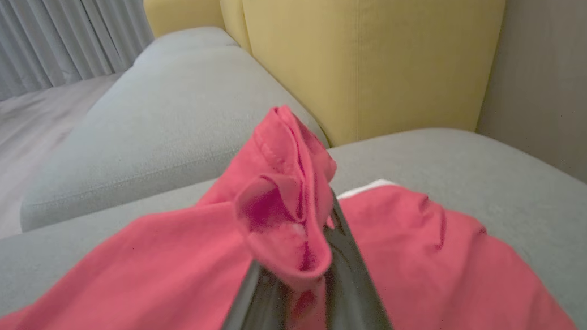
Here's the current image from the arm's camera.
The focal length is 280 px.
Of point (197, 133) and point (201, 108), the more distant from the viewpoint is point (201, 108).
From point (438, 43) to point (201, 108) it is 0.463 m.
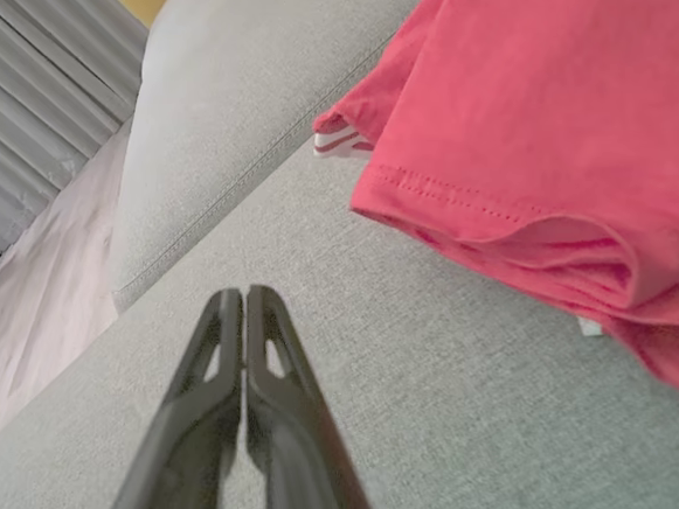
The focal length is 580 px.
Of point (42, 465) and point (201, 434), the more distant from the viewpoint is point (42, 465).
From point (619, 95) to point (42, 465) it is 0.360 m.
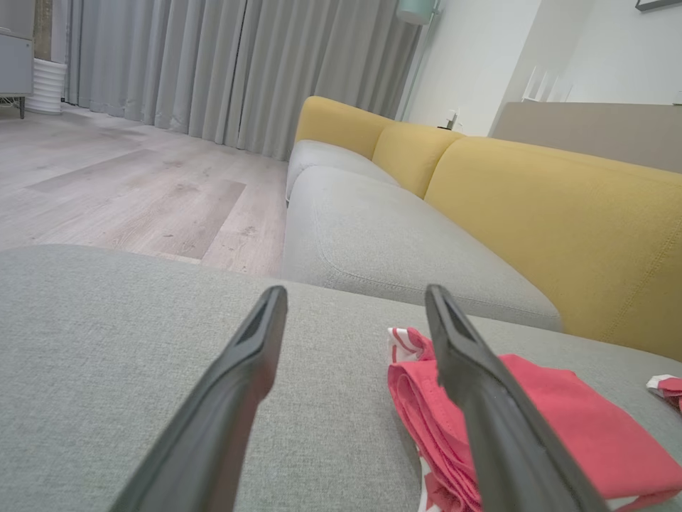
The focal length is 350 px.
Of point (123, 114) and point (497, 286), the more distant from the viewpoint is point (123, 114).
From point (462, 108) to point (77, 131) it is 2.477 m.
